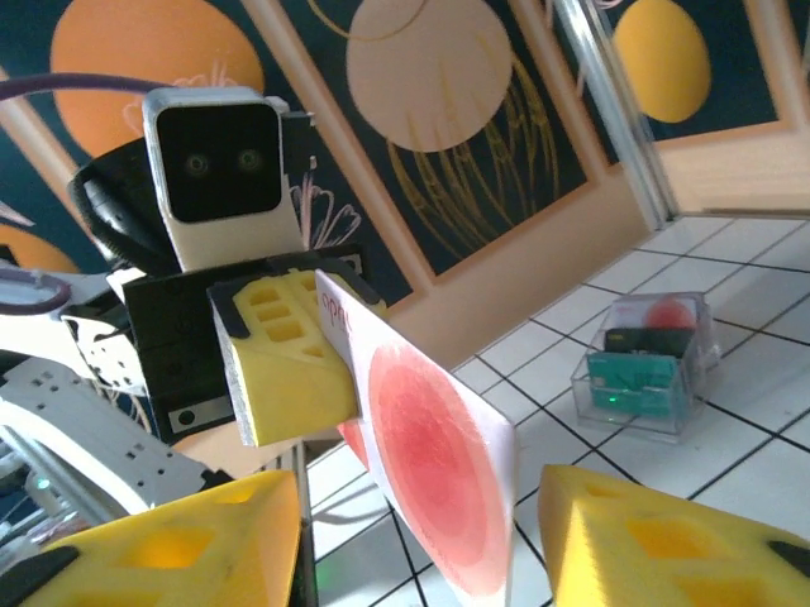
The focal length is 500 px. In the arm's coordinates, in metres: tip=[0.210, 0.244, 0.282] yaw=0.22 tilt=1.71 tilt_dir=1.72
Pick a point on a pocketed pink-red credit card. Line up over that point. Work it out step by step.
Pocketed pink-red credit card: at (432, 441)
Going straight down, the gripper lands at: (453, 552)
Gap right in the picture ≈ 0.005 m (measured in the arm's xy plane; from this camera angle, the point appears left of the landing spot)
Gap up in the picture ≈ 0.010 m
Picture right, in the arm's axes = (cos(yaw), sin(yaw)) = (cos(0.22), sin(0.22)) = (0.976, 0.218)
Picture up, in the arm's axes = (-sin(yaw), cos(yaw)) = (-0.218, 0.976)
Move = gap right × picture right + gap up × picture up = 0.005 × (0.976, 0.218) + 0.010 × (-0.218, 0.976) = (0.003, 0.011) m
Goal = tip + move = (0.210, 0.244) + (0.003, 0.011) = (0.213, 0.255) m
Distance to move = √(0.003² + 0.011²) = 0.011 m
Lined up before moving (within 0.02 m)? 0.011 < 0.02, so yes
